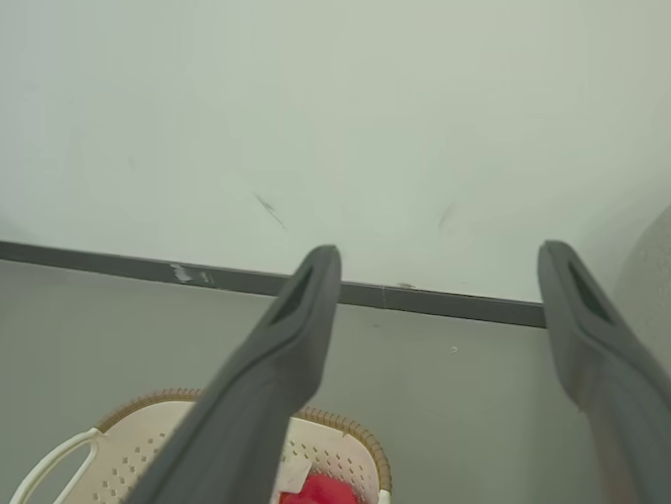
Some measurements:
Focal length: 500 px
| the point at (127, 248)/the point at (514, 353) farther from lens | The point at (127, 248) |
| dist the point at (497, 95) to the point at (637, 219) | 22 cm |
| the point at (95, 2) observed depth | 61 cm |
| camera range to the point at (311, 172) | 66 cm |
